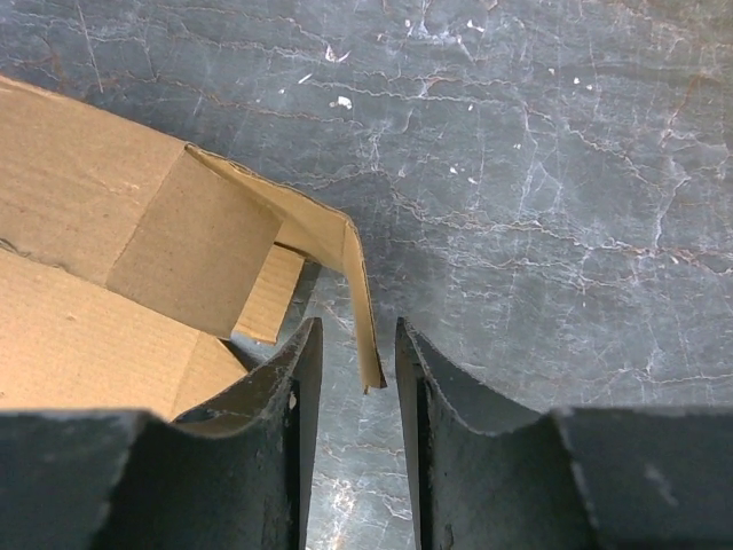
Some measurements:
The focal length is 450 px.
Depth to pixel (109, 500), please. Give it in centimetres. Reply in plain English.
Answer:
From where the picture was taken, pixel (109, 500) is about 3.0cm away.
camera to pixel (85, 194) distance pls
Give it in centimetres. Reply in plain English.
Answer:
The estimated depth of pixel (85, 194) from the camera is 12.6cm.
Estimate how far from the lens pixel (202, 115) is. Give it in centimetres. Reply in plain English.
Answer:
From where the picture was taken, pixel (202, 115) is about 22.4cm away.
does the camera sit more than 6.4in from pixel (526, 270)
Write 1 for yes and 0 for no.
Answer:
1
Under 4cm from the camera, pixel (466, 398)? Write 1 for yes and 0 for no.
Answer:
0
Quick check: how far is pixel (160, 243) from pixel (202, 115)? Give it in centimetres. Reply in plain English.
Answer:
As the crow flies, pixel (160, 243) to pixel (202, 115) is 12.2cm.
